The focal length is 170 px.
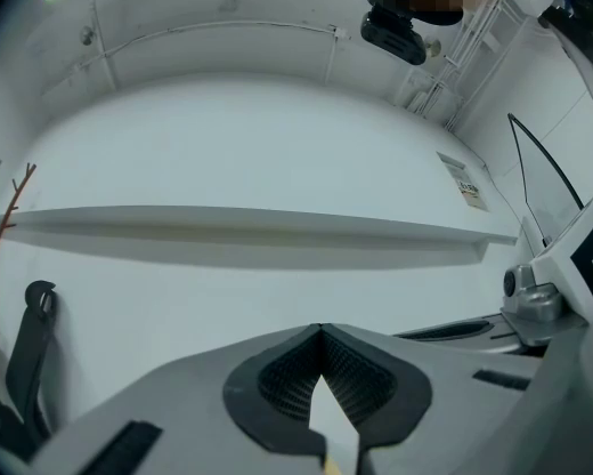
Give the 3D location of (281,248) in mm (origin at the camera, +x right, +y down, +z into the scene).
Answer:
(-61, 43, 683)

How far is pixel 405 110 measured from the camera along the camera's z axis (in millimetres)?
1441

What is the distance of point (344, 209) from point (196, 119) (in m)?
0.91

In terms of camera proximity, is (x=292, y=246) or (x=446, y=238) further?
(x=446, y=238)

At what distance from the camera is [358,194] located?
2.152 feet

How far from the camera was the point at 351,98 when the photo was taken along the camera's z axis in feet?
4.01

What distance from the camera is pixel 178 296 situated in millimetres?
551

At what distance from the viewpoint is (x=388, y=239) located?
0.77 meters

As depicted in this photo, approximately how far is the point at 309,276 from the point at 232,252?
31.1 centimetres

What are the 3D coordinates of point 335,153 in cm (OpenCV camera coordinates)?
(18.1, -40.4, 76.3)

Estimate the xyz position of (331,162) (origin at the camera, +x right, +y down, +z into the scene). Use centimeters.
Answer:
(15.0, -33.5, 72.3)

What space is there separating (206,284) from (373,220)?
66.7cm

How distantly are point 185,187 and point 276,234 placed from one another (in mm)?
386

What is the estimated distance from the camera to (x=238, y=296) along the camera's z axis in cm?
58.4

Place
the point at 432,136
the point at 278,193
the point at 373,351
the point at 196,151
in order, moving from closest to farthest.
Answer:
the point at 373,351
the point at 278,193
the point at 196,151
the point at 432,136

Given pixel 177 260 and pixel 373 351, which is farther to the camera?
pixel 177 260

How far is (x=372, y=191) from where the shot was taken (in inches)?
26.76

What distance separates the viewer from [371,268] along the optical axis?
69.1 cm

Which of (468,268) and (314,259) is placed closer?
(314,259)

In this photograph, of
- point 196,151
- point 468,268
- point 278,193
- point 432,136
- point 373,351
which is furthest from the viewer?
point 432,136

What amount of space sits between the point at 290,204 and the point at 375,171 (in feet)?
1.58

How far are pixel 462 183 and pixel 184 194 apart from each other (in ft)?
5.99

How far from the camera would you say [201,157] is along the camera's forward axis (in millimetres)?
641
